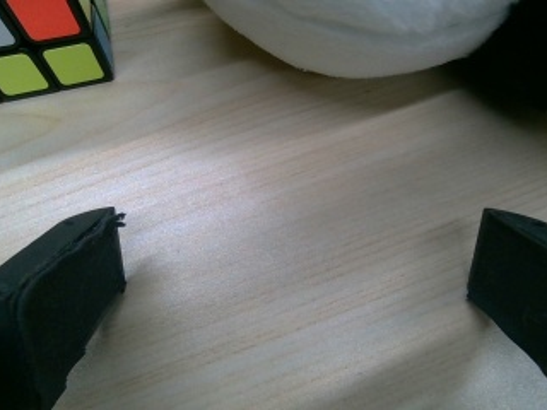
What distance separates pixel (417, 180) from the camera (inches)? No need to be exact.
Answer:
Maybe 5 in.
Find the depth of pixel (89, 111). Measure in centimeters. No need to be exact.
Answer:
Approximately 12 cm.
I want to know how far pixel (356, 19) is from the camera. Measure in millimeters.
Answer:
Around 80 mm.
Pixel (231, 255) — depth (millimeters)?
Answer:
Estimated at 103 mm.
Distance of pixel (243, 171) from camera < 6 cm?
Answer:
nope
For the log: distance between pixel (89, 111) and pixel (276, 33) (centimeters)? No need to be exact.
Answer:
The distance is about 7 cm.
